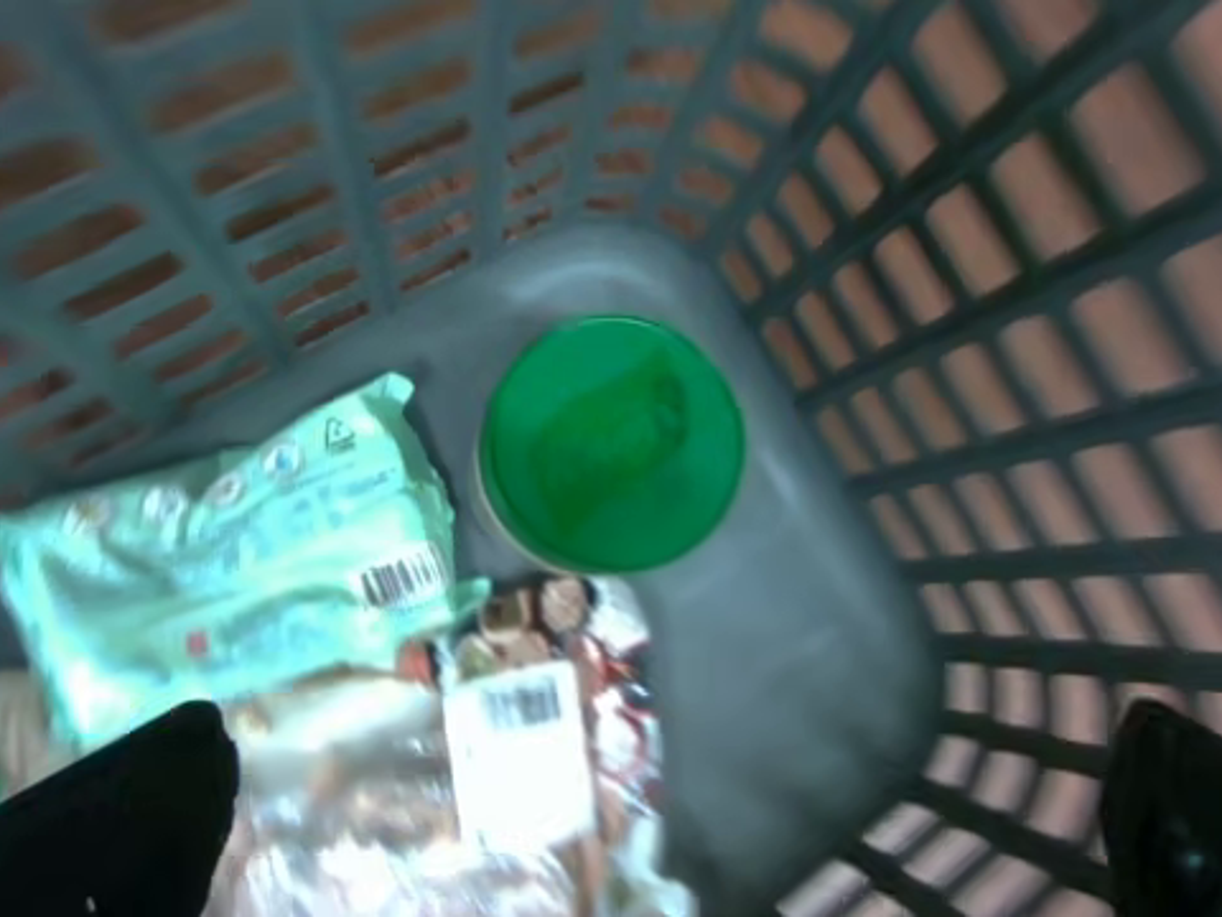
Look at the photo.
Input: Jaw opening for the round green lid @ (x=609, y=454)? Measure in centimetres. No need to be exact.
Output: 7 cm
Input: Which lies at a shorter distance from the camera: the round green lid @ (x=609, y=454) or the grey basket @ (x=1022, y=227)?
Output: the grey basket
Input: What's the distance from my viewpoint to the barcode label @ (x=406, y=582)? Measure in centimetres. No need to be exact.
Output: 25 cm
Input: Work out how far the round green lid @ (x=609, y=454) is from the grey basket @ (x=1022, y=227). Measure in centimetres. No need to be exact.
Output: 11 cm
